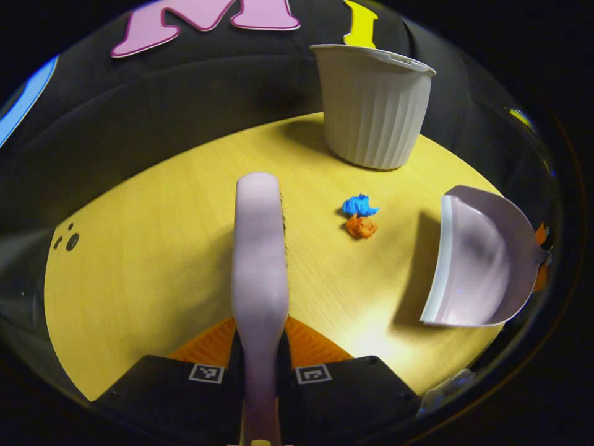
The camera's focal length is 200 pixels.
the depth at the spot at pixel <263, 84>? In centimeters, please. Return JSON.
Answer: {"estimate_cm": 31.9}
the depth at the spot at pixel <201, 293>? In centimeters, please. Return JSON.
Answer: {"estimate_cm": 18.2}
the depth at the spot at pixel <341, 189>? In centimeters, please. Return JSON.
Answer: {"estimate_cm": 28.1}
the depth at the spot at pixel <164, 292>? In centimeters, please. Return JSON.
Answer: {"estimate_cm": 17.8}
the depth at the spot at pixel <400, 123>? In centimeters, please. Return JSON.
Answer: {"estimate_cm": 23.5}
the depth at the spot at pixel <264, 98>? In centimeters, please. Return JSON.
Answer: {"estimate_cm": 35.5}
